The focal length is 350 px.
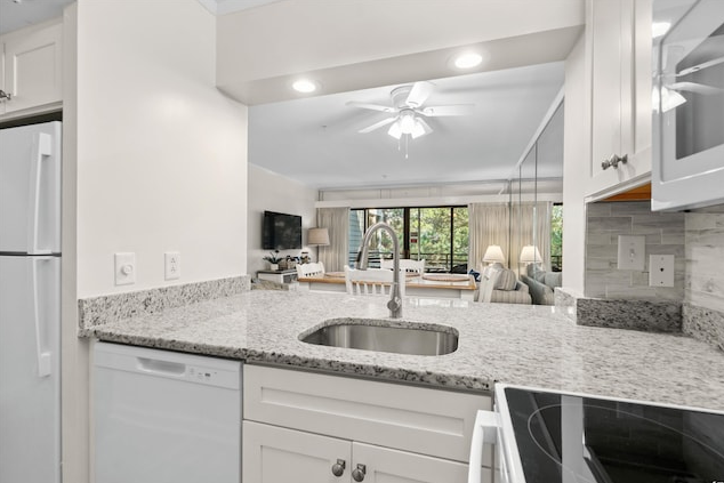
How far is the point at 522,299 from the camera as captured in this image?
236 centimetres

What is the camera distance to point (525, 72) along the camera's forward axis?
2506 mm

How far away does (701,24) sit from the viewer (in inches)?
21.1

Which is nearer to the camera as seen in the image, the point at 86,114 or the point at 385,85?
the point at 86,114

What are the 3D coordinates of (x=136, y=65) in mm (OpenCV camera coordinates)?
(-871, -679, 1357)

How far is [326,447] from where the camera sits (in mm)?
913

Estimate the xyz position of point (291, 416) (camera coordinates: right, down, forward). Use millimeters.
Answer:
(-191, 474, 953)

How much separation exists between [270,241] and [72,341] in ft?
15.1

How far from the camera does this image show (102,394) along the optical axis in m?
1.18

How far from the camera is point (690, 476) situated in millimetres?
504

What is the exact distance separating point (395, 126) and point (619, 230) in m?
2.36

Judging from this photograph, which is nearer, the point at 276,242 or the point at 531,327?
the point at 531,327

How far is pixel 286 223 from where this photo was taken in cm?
620

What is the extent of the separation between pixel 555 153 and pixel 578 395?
192 centimetres

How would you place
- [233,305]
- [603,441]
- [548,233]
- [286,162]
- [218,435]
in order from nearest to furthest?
[603,441] < [218,435] < [233,305] < [548,233] < [286,162]

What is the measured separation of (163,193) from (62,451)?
98cm

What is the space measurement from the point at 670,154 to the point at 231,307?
5.00ft

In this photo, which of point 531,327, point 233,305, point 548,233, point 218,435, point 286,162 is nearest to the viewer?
point 218,435

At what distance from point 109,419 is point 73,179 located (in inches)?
31.7

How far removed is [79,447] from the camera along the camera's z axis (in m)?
1.19

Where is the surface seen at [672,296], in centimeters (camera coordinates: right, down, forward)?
(106, 19, 120)

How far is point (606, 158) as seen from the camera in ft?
3.30

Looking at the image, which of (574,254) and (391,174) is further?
(391,174)
